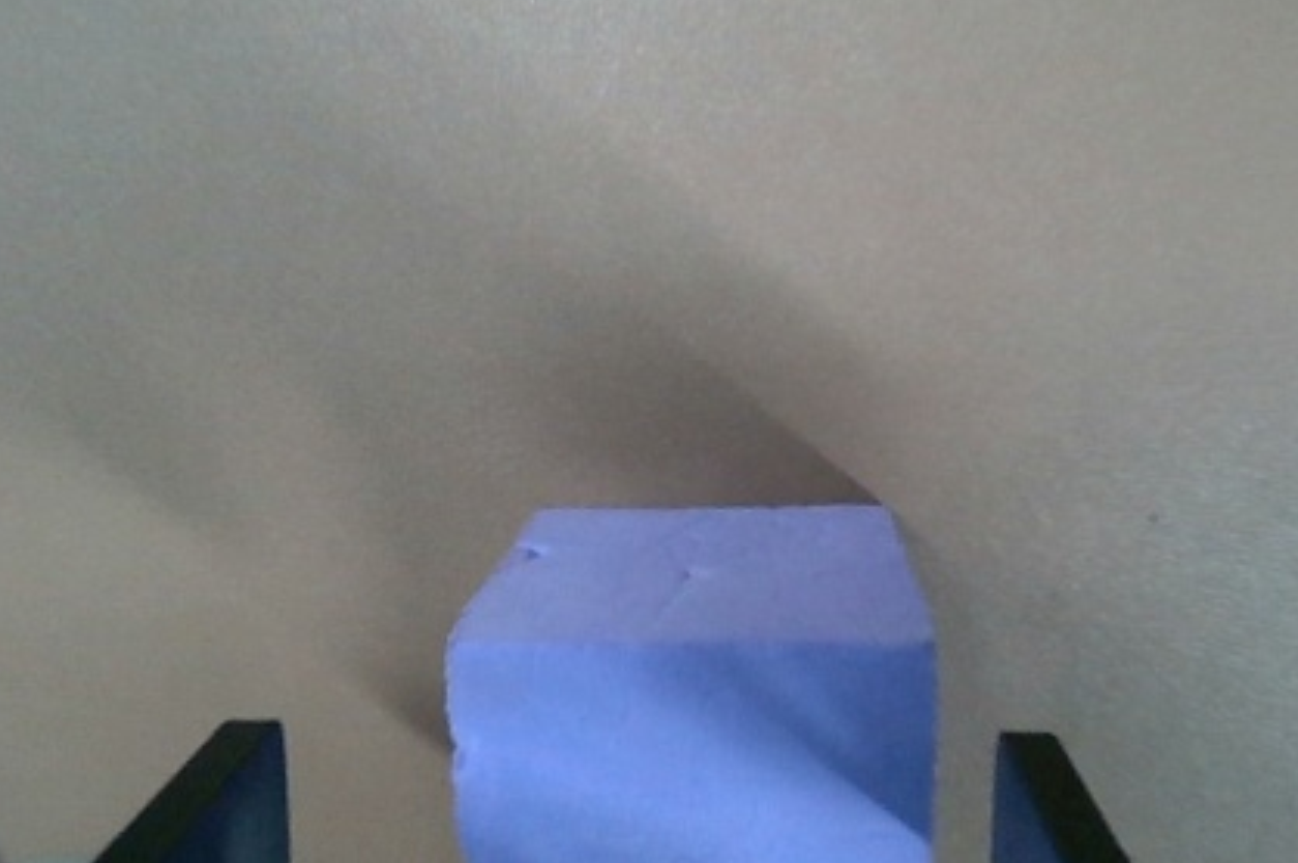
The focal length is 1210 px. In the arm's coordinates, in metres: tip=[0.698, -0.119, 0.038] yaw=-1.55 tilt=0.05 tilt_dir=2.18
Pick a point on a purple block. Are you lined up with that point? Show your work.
Purple block: at (694, 771)
Spot straight below the gripper: (642, 791)
Gap right in the picture: about 0.008 m
Gap up in the picture: about 0.011 m
Picture right, in the arm's axes = (cos(yaw), sin(yaw)) = (cos(-1.55), sin(-1.55)) = (0.021, -1.000)
Picture up, in the arm's axes = (-sin(yaw), cos(yaw)) = (1.000, 0.021)
Move = gap right * picture right + gap up * picture up = 0.008 * (0.021, -1.000) + 0.011 * (1.000, 0.021) = (0.011, -0.008) m
Target = tip + move = (0.698, -0.119) + (0.011, -0.008) = (0.709, -0.127) m
Length of the move = sqrt(0.011^2 + (-0.008)^2) = 0.014 m
Lined up (within 0.02 m)? 0.014 < 0.02, so yes
